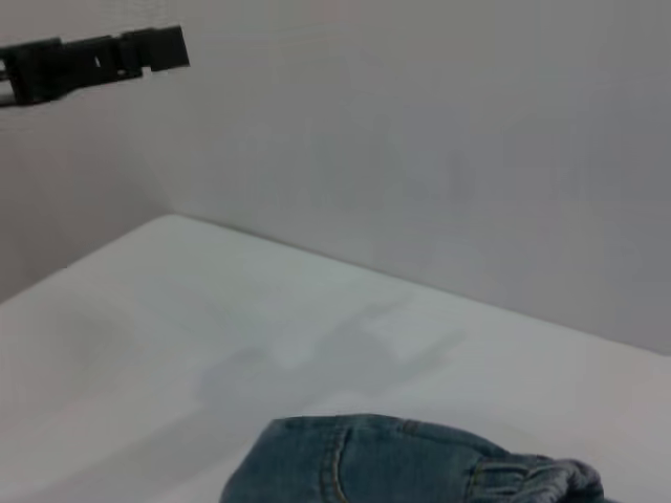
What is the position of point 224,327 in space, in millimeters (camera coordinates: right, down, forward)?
(-100, 64, 542)

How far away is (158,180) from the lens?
76.6 centimetres

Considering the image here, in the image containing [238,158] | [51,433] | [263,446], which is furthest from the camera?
[238,158]

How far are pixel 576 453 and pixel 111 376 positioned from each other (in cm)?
35.9

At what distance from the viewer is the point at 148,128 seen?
0.706m

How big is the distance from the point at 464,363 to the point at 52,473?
0.291 meters

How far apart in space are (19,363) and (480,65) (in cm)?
47.3

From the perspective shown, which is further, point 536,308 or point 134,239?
point 134,239

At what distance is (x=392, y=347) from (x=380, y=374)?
0.028 m

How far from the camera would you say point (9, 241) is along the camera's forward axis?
105.9 cm

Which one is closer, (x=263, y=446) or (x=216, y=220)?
(x=263, y=446)

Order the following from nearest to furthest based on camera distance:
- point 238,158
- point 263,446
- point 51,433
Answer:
1. point 263,446
2. point 51,433
3. point 238,158

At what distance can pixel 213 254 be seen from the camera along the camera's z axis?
2.194 ft

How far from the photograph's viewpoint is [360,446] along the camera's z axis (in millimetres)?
341

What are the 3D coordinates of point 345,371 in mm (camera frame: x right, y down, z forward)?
(2, 85, 453)

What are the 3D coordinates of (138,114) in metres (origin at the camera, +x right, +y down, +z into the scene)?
(-0.224, -0.153, 0.705)

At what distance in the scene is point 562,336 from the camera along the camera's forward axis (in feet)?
1.407

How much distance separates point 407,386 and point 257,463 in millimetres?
116

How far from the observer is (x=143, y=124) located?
27.93 inches

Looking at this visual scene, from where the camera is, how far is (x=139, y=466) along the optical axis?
423 millimetres

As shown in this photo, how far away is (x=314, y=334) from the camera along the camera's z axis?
0.501 meters

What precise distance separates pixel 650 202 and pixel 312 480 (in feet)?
0.762

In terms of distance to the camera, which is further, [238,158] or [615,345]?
[238,158]
